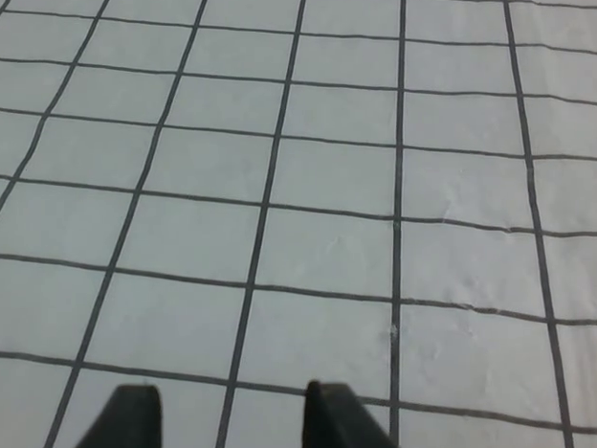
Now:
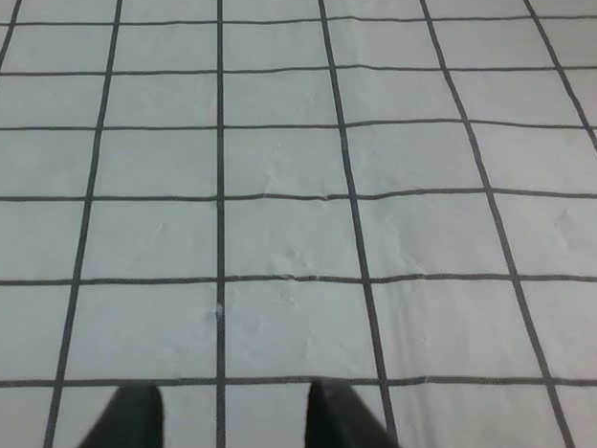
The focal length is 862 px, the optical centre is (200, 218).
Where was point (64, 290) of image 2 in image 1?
[238, 293]
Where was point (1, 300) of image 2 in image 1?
[178, 295]
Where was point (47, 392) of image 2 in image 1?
[220, 390]
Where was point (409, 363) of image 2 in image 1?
[595, 411]
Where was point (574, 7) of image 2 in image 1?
out of view
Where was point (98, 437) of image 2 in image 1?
on the gripper
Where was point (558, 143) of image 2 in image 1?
out of view
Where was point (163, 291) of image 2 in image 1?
[337, 305]
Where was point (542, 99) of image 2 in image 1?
out of view
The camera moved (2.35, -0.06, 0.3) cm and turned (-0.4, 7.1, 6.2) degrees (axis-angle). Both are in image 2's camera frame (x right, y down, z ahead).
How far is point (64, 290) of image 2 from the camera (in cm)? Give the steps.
Match in image 1: (238, 293)
Lens distortion: small
With the camera's turn undone = (238, 293) rotated by (0.4, -7.1, -6.2) degrees = (139, 288)
Parallax in x = 139 - 64 = 75 px
Pixels from centre = 139 - 200 = -61 px
Depth = (focal length * move right - pixels from centre * move ahead) / parallax = (862 * 2.35 - (-61) * 0.3) / 75 = (2025.7 - (-18.3)) / 75 = 2044 / 75 = 27.3 cm
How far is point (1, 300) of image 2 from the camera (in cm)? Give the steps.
Match in image 1: (178, 295)
Lens distortion: small
With the camera's turn undone = (178, 295) rotated by (0.4, -7.1, -6.2) degrees = (79, 297)
Parallax in x = 79 - 1 = 78 px
Pixels from centre = 79 - 200 = -121 px
Depth = (focal length * move right - pixels from centre * move ahead) / parallax = (862 * 2.35 - (-121) * 0.3) / 78 = (2025.7 - (-36.3)) / 78 = 2062 / 78 = 26.4 cm
